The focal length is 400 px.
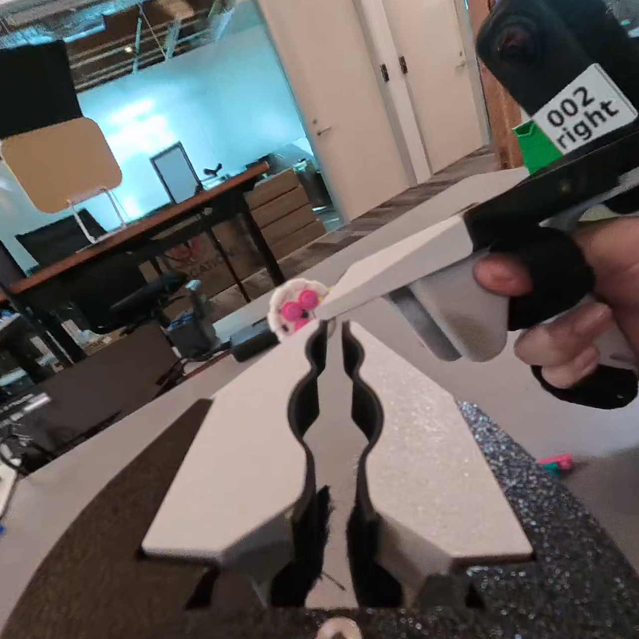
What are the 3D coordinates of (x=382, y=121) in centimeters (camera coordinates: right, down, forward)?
(67.6, -203.5, 448.5)

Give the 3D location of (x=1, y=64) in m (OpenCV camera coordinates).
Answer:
(-0.896, -0.706, 1.270)

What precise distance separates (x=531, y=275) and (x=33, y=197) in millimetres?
1680

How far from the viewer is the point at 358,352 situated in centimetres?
11.6

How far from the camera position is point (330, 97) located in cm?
421.4

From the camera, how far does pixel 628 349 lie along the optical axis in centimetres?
17.4

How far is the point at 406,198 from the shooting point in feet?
14.240

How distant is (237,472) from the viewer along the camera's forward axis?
75mm

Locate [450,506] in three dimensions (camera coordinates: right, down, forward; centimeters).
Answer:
(2.3, 3.3, 6.7)

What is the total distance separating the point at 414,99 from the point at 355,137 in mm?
826

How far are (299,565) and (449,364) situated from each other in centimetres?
19.1

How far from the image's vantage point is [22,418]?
568 millimetres

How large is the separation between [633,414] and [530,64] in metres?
0.185

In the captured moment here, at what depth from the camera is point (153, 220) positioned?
5.365ft

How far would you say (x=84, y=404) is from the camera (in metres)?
0.587

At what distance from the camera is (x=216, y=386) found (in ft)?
1.558

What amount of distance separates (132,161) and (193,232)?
2.337m
